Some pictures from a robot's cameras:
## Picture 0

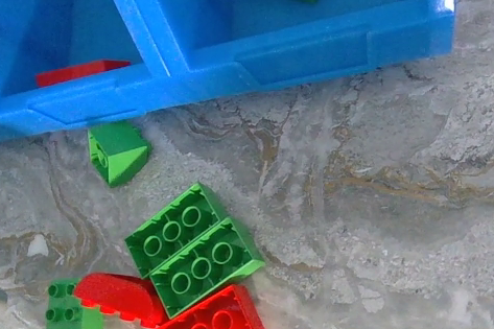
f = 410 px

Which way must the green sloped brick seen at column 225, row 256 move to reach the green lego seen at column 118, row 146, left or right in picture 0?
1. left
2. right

1. left

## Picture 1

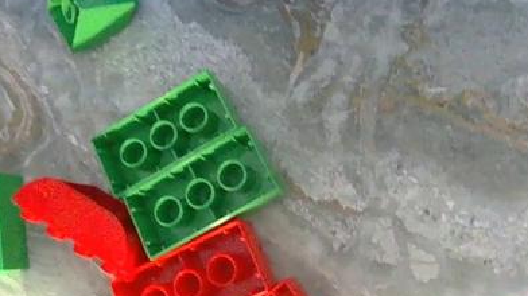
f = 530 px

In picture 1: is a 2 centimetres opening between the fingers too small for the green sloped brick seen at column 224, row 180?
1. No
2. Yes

2. Yes

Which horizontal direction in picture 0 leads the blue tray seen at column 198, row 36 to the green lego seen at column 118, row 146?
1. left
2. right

1. left

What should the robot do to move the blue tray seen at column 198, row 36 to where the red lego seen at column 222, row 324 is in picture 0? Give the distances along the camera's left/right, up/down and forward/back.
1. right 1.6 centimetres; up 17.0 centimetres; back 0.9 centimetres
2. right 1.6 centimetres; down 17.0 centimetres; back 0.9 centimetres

2. right 1.6 centimetres; down 17.0 centimetres; back 0.9 centimetres

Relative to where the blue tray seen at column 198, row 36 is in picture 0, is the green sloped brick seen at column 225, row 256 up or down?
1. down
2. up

1. down

